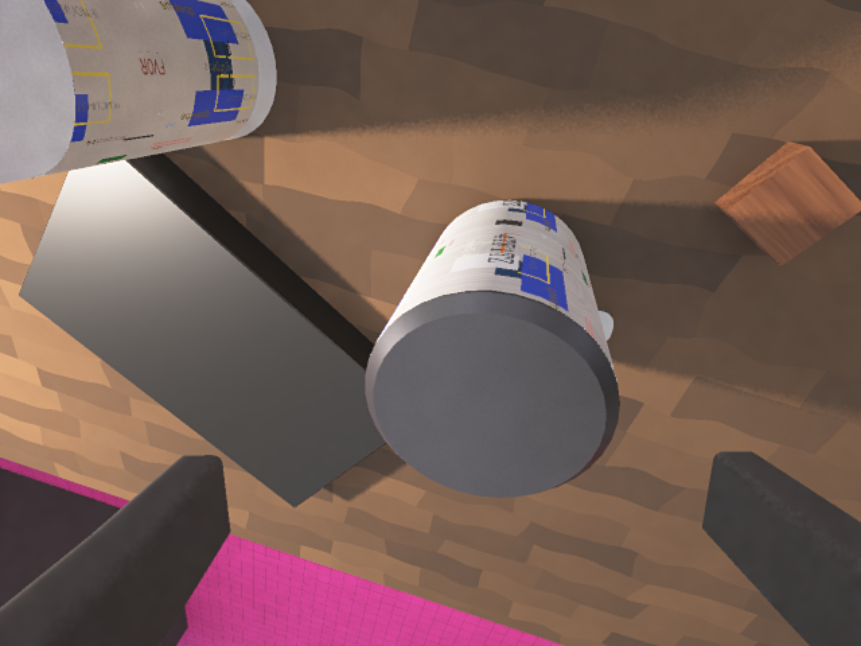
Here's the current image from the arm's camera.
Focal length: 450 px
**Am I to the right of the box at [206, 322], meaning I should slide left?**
Yes.

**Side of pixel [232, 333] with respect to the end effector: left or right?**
Left.

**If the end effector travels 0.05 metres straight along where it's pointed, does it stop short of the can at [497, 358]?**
No.

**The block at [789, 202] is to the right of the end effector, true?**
Yes.

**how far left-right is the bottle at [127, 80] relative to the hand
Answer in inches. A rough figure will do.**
Left 4 inches.

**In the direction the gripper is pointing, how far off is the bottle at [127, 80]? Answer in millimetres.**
56 millimetres.

